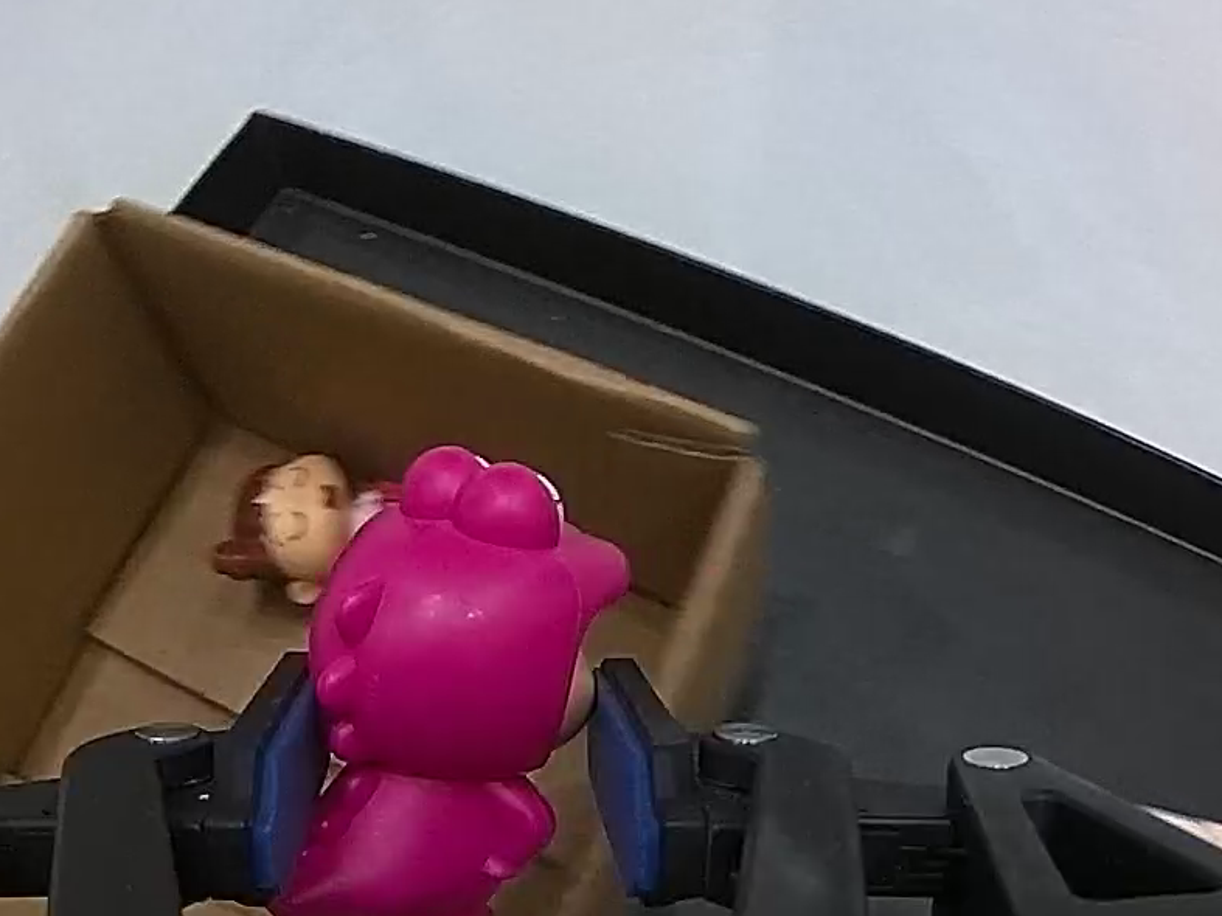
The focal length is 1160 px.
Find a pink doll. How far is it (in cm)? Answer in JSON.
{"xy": [457, 609], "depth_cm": 12.0}
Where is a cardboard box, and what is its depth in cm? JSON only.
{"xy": [34, 595], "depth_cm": 26.9}
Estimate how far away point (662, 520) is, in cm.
23.4
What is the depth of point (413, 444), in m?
0.269
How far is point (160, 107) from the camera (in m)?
0.407
